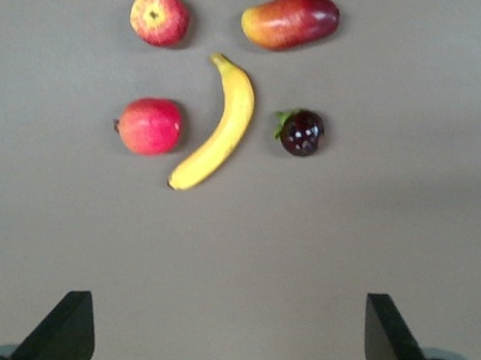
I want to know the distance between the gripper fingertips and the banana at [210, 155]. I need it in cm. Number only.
44.7
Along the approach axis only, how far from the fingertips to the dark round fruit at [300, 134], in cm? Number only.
42.2
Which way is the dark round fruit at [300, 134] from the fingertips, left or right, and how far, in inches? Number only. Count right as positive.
2.5
